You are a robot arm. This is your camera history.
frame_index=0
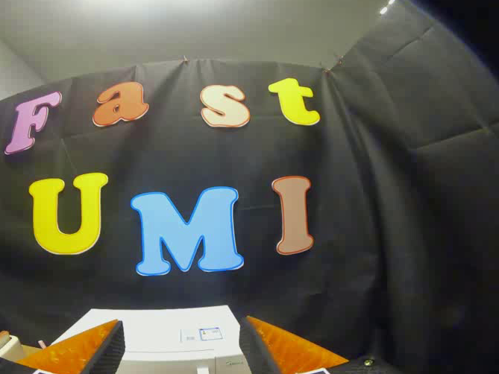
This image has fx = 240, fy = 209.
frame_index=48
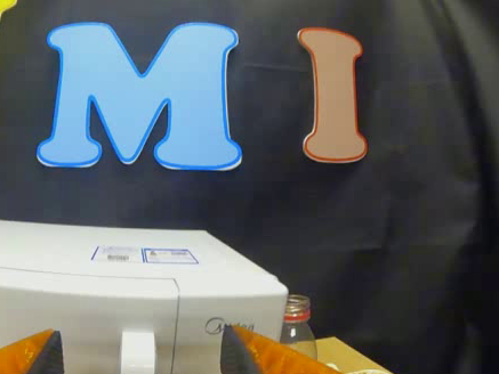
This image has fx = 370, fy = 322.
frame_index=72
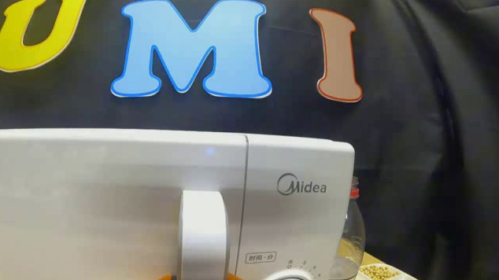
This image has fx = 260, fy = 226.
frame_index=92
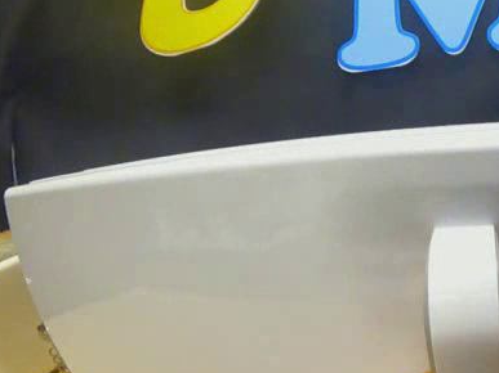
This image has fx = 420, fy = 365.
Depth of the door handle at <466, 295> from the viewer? 0.097 meters
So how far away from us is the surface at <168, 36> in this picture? 0.686 meters
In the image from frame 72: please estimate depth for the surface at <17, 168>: 0.099 meters
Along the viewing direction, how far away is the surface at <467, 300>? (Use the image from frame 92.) 0.096 meters
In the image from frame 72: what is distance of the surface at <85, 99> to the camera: 0.458 meters
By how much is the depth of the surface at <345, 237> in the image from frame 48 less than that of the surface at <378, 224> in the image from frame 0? 0.136 meters
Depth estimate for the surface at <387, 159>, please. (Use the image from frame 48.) 0.725 meters
